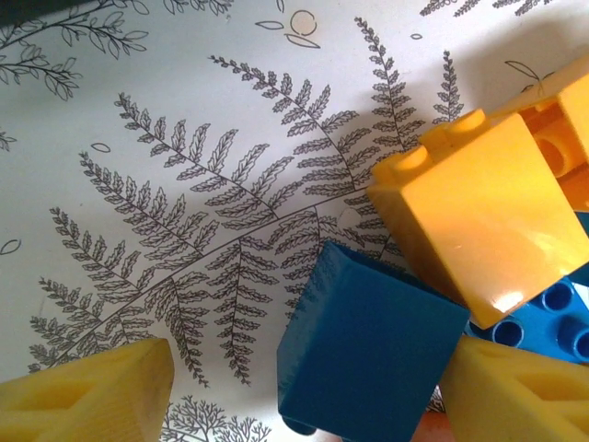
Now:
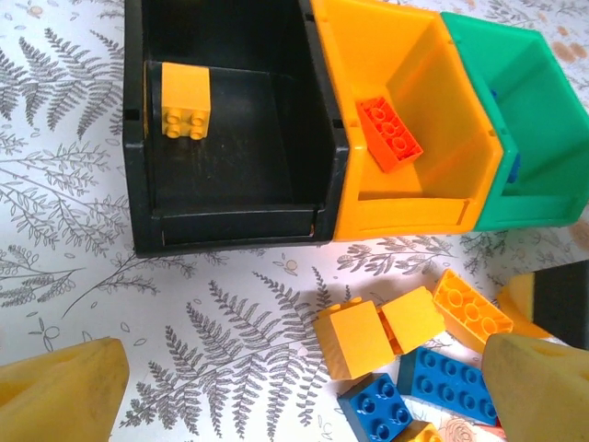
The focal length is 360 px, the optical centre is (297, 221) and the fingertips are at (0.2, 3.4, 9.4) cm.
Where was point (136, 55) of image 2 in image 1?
out of view
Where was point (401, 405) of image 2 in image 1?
[583, 317]
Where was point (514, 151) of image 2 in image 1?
out of view
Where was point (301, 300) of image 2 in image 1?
[334, 107]
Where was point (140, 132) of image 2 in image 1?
out of view
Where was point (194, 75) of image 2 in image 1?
out of view
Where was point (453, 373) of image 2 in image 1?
out of view
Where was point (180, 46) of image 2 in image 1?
out of view
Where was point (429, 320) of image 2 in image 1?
out of view
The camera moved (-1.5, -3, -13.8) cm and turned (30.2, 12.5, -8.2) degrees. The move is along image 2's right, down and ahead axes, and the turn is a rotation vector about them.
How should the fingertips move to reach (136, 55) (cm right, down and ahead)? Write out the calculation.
In image 1: out of view, so can't triangulate
Depth by eye ≈ 18.9 cm
Right of the camera ≈ -8.6 cm
Down from the camera ≈ -8.8 cm
From the fingertips = (right, down, depth) - fingertips = (-8.6, -8.8, 18.9) - (0.2, 3.4, 9.4) = (-8.8, -12.2, 9.5) cm
Between the fingers? no
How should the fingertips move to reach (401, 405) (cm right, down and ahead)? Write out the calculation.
In image 1: (583, 317)
Lens distortion: small
Corrected for the turn = (583, 317) rotated by (-30.2, -12.5, 8.2) degrees = (513, 590)
Shift in y = 590 - 405 = 185 px
Pixels from centre = 590 - 221 = 369 px
Depth = (focal length × move down - pixels from centre × move ahead) / shift = (360 × (-3) - 369 × (-13.8)) / 185 = (-1080 - (-5092.2)) / 185 = 4012.2 / 185 = 21.7 cm
Right of the camera = (x - centre x) × depth / focal length = (401 - 297) × 21.7 / 360 = 6.3 cm
Down from the camera = (y - centre y) × depth / focal length = (405 - 221) × 21.7 / 360 = 11.1 cm
From the fingertips = (right, down, depth) - fingertips = (6.3, 11.1, 21.7) - (0.2, 3.4, 9.4) = (6.1, 7.7, 12.3) cm
Between the fingers? no
